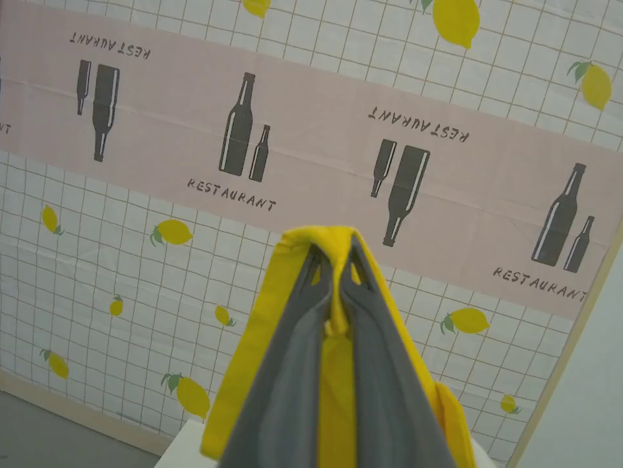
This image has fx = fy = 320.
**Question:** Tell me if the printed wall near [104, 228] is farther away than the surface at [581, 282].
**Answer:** Yep

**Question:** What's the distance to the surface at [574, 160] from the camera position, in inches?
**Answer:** Looks like 20.0 in.

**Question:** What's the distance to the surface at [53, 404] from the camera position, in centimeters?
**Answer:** It's roughly 78.0 cm from the lens.

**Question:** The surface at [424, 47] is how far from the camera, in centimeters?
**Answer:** Roughly 50.8 cm.

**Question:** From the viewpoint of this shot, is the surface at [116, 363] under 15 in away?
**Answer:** Nope

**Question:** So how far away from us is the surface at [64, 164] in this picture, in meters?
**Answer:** It's roughly 0.637 m from the lens.

